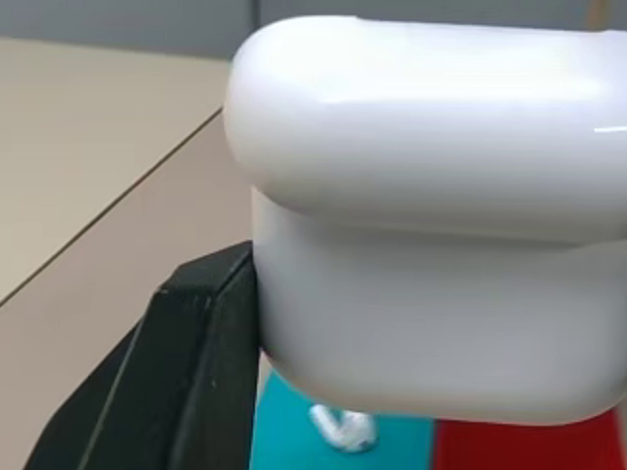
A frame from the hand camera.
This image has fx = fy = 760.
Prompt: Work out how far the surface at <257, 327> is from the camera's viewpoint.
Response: about 0.097 metres

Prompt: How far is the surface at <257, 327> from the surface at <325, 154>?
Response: about 0.031 metres

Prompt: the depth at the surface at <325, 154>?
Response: about 0.074 metres

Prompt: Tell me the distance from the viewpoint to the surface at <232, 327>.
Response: about 0.085 metres

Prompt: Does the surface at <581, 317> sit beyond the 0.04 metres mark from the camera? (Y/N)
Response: Y

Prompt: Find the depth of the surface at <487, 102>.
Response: about 0.071 metres

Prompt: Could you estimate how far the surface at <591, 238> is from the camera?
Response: about 0.075 metres

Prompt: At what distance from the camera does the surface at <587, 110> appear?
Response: about 0.069 metres

